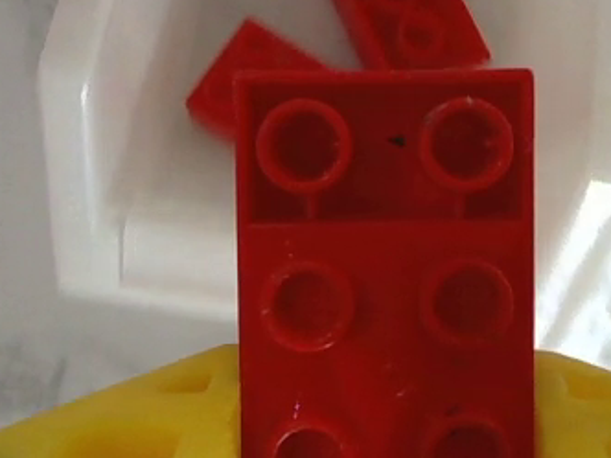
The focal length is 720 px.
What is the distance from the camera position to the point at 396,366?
3.05 inches

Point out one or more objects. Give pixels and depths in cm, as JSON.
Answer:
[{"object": "red lego", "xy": [385, 278], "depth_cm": 7.7}]

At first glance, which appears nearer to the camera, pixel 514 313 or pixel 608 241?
pixel 514 313

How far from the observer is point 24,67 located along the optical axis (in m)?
0.221

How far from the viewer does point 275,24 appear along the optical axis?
225 mm

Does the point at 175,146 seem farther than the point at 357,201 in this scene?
Yes

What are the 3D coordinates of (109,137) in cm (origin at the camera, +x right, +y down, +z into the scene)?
(-4.3, -2.1, 16.2)

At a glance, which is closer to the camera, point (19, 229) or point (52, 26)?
point (52, 26)

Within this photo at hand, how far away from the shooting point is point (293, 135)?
0.078 meters

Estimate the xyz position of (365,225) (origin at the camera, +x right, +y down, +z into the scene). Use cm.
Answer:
(0.6, 0.0, 7.6)

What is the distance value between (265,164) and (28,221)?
15.8 centimetres

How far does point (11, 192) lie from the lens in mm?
216

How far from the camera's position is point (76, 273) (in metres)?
0.180

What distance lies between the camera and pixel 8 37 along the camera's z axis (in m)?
0.222

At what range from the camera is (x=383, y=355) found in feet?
0.254

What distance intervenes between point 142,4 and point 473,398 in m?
0.125

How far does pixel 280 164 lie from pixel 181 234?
9.8 centimetres

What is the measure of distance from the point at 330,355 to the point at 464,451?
0.058 ft
